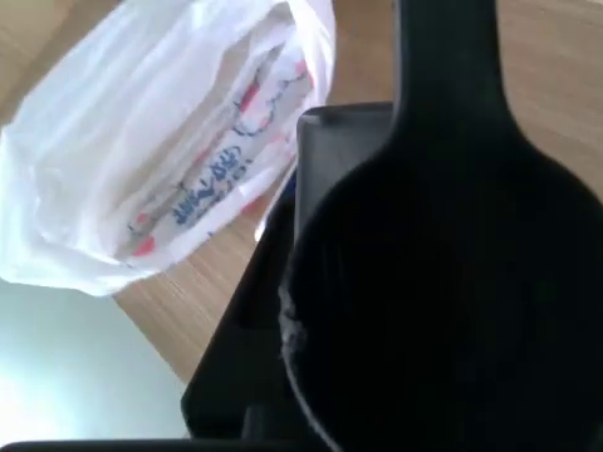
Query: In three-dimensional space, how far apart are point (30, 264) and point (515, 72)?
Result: 44.6 centimetres.
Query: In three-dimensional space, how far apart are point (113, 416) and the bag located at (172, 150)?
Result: 113.7 centimetres.
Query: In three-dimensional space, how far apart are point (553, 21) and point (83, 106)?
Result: 41.8 centimetres.
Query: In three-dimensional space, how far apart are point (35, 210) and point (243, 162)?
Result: 19.1 centimetres.
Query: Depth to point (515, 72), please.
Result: 33.5 centimetres.
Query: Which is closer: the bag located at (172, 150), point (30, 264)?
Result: Point (30, 264).
